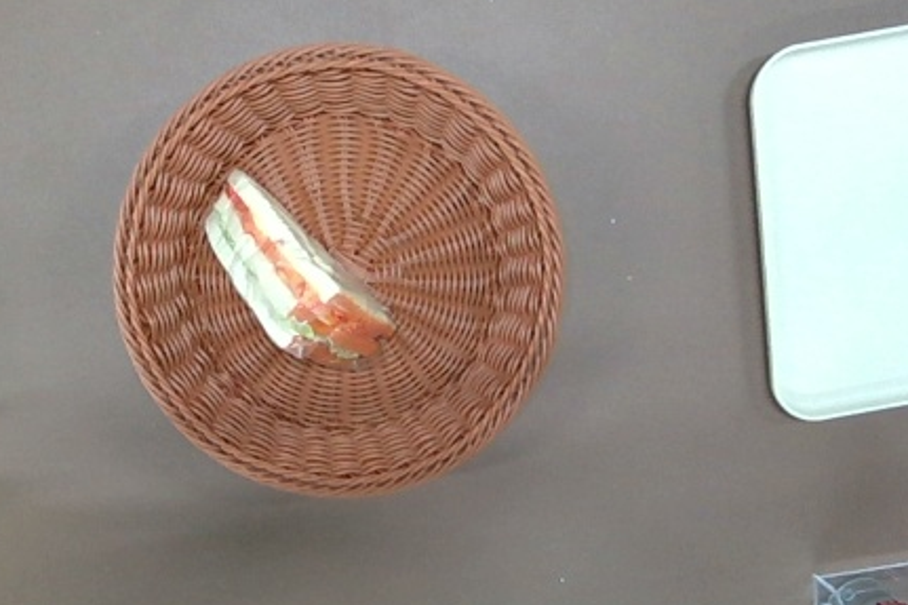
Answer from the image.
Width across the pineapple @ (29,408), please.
There isn't a pineapple in this view.
